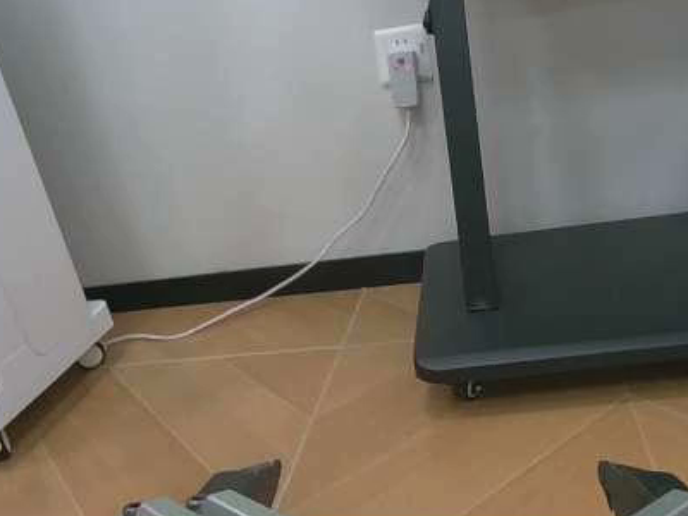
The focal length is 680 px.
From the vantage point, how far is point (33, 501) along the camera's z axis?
809mm

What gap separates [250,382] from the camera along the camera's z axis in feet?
3.256

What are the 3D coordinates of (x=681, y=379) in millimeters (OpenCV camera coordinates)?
(410, 146, 772)

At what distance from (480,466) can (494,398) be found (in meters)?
0.135

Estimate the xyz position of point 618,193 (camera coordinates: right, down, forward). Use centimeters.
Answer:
(46.0, -10.8, 110.6)

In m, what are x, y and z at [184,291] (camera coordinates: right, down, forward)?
(-0.303, 0.068, 1.329)

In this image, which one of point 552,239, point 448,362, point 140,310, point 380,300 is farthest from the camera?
point 140,310

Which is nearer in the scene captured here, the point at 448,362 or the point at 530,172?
the point at 448,362

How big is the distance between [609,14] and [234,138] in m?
0.642

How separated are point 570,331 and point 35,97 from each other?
1.006 meters

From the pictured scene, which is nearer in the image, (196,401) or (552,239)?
(196,401)

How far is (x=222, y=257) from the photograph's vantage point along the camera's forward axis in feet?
4.260

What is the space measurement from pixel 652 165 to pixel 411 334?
486mm

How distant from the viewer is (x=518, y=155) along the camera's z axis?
1119 millimetres

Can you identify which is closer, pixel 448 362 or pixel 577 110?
pixel 448 362

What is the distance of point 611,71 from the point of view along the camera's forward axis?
1048 mm

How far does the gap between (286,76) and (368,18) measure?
16.6 centimetres

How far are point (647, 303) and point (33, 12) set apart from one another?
42.34 inches

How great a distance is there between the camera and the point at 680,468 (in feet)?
2.078

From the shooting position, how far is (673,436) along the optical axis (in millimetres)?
681

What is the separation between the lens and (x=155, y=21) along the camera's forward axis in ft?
3.836

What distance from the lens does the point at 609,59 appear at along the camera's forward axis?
1042mm

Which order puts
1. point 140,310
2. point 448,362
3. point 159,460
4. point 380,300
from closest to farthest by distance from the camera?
point 448,362 → point 159,460 → point 380,300 → point 140,310
